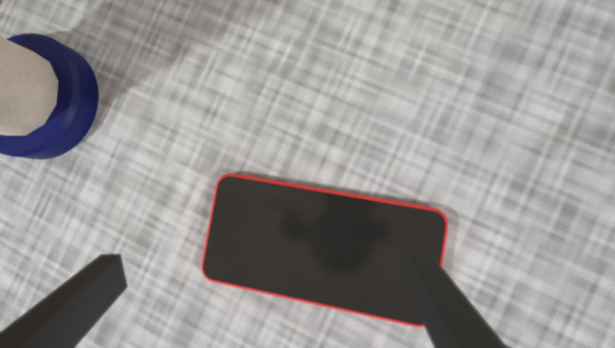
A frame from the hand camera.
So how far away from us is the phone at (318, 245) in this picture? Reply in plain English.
The distance between the lens and the phone at (318, 245) is 20.4 centimeters.
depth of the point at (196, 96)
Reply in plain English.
Looking through the camera, the point at (196, 96) is about 23.0 centimeters away.
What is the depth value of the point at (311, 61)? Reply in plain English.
From the lens, the point at (311, 61) is about 22.1 centimeters away.
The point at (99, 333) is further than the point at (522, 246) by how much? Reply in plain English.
The extra depth of the point at (99, 333) over the point at (522, 246) is 3.0 centimeters.
